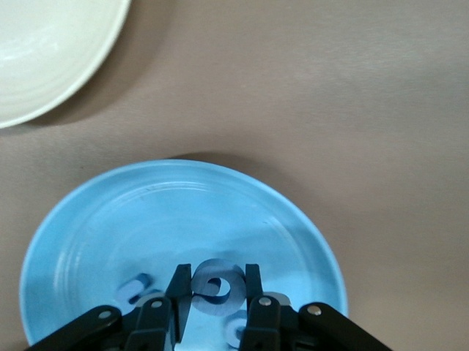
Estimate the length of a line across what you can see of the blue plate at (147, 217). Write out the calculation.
True size ≈ 17.3 cm
Opposite edges: (24, 258), (318, 231)
Apparent size = √((318 − 24)² + (258 − 231)²) = 295 px
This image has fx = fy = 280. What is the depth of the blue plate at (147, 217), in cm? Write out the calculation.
Distance = focal length × true size ÷ apparent size = 280 × 17.3 ÷ 295 = 16.4 cm
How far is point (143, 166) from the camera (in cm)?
15.2
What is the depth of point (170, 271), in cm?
18.9
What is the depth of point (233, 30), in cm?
16.2
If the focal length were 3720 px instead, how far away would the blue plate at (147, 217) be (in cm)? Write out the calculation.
Distance = focal length × true size ÷ apparent size = 3720 × 17.3 ÷ 295 = 218.2 cm
